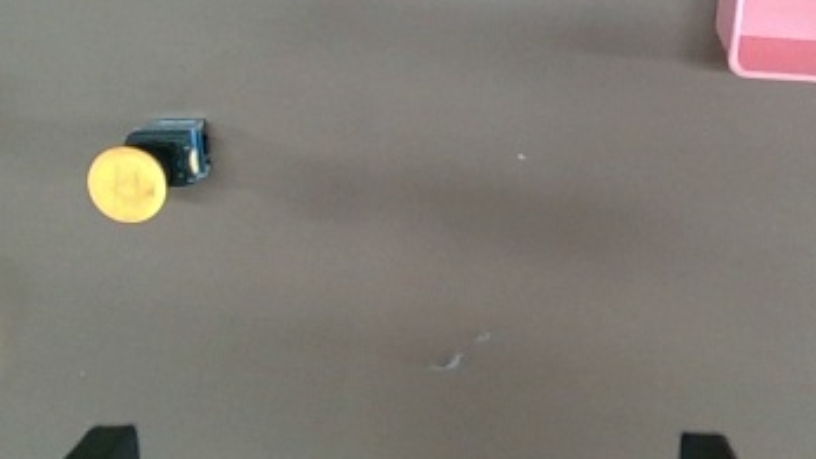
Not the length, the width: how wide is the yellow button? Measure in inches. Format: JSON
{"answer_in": 1.5}
